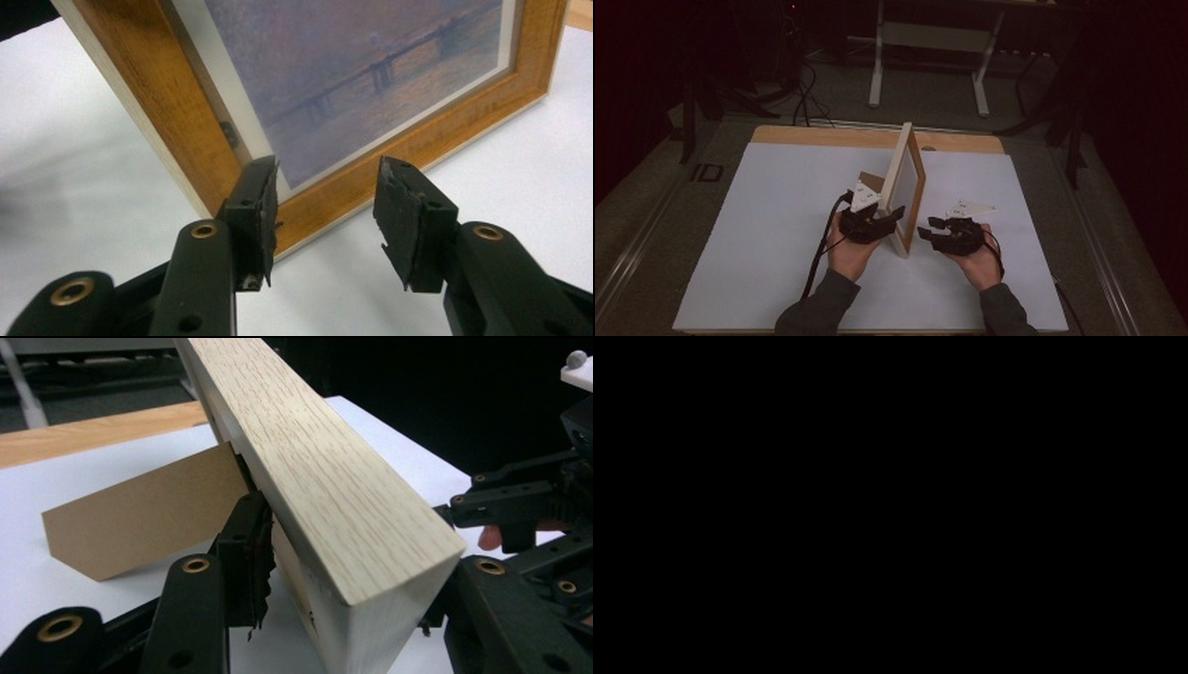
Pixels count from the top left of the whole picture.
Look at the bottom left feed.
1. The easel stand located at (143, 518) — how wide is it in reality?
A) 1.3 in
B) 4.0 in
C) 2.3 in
C
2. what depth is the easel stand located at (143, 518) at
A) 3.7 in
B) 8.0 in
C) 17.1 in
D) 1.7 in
B
